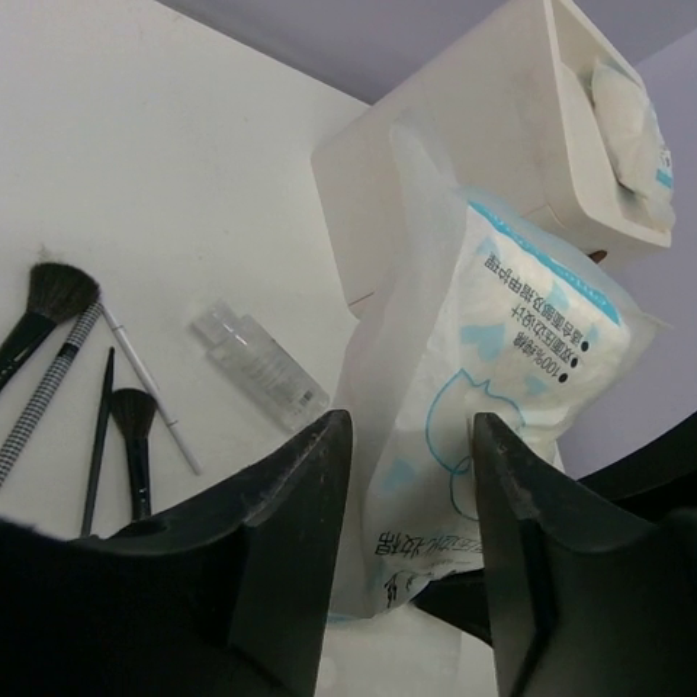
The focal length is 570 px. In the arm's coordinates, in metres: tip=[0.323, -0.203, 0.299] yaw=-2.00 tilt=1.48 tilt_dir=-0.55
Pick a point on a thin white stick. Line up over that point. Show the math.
Thin white stick: pixel (113, 323)
Spot straight below the gripper: (412, 422)
Error right in the picture ≈ -0.003 m
Error up in the picture ≈ 0.150 m
Picture right, in the arm's axes = (cos(yaw), sin(yaw)) = (cos(-2.00), sin(-2.00)) = (-0.416, -0.909)
Picture up, in the arm's axes = (-sin(yaw), cos(yaw)) = (0.909, -0.416)
Move = error right · picture right + error up · picture up = -0.003 · (-0.416, -0.909) + 0.150 · (0.909, -0.416) = (0.138, -0.060) m
Target = tip + move = (0.323, -0.203) + (0.138, -0.060) = (0.461, -0.263) m
Length of the move = √(0.138² + (-0.060)²) = 0.150 m
Lined up before moving (within 0.02 m)? 0.150 ≥ 0.02, so no
